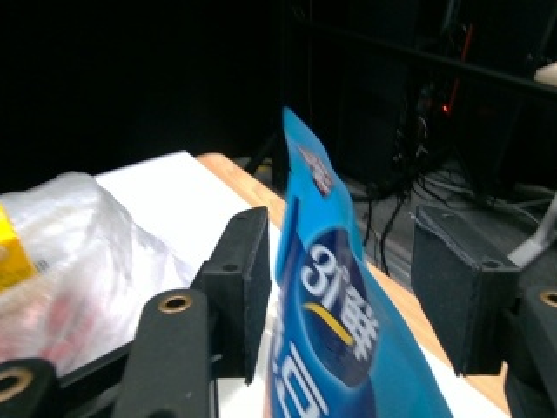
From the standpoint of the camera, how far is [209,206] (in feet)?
1.86

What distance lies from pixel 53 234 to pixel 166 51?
1.01 meters

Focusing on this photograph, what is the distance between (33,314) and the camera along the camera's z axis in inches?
9.34

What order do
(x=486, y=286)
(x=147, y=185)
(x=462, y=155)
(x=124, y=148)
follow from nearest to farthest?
(x=486, y=286), (x=147, y=185), (x=124, y=148), (x=462, y=155)

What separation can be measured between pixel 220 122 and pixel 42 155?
0.61 metres

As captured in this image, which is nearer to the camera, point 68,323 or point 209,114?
point 68,323

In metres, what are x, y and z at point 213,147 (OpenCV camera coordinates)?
(-0.263, -0.252, 1.573)

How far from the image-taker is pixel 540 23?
4.174 ft

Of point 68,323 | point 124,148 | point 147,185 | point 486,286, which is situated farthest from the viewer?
point 124,148

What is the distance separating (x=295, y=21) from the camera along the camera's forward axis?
1328mm

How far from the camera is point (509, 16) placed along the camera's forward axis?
1.41m

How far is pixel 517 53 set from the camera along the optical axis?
1398mm

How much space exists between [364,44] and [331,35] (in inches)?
5.68

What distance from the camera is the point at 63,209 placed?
0.40 metres

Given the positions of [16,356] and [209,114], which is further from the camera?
[209,114]

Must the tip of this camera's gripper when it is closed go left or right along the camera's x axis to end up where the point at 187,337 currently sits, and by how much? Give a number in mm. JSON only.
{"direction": "left", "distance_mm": 31}

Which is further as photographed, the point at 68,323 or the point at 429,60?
the point at 429,60

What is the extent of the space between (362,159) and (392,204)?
0.841 ft

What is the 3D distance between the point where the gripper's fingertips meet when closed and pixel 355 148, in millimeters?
1656

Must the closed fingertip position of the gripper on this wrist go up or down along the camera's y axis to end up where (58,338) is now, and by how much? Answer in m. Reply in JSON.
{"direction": "down", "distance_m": 0.079}

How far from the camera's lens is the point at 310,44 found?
4.582 ft

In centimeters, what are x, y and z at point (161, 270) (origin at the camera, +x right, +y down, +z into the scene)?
(-10.2, 5.4, 34.1)

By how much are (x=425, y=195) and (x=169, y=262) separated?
1639 mm

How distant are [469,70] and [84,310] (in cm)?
97.4

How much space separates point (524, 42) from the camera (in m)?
1.35

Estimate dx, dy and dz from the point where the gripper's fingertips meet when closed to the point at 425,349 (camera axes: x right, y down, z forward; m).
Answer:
(0.132, 0.137, 0.263)

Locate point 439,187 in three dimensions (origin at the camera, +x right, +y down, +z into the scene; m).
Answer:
(0.808, -0.109, 1.836)
